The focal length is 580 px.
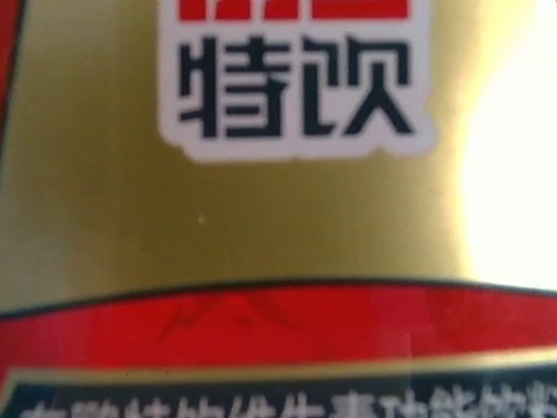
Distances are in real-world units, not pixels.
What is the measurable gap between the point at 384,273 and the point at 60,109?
0.034 meters

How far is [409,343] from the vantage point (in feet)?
0.180

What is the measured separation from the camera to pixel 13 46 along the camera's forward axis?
0.168ft

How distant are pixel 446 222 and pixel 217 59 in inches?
1.03

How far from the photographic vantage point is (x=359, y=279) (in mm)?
54

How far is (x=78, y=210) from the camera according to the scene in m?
0.052

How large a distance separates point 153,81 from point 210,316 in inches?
0.87

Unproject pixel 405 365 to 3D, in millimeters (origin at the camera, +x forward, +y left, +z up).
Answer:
(55, -12, -14)

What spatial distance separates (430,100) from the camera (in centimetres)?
5.5

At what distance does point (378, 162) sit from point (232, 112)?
0.047 ft

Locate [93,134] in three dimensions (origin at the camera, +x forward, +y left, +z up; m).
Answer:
(0.052, 0.017, 0.007)

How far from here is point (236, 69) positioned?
5.2 cm

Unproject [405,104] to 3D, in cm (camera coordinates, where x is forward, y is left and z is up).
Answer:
(5.4, -1.2, 1.0)

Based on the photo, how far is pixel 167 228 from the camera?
0.053 m

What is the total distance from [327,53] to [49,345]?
0.037 metres

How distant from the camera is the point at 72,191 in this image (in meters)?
0.052

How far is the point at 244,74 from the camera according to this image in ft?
0.172
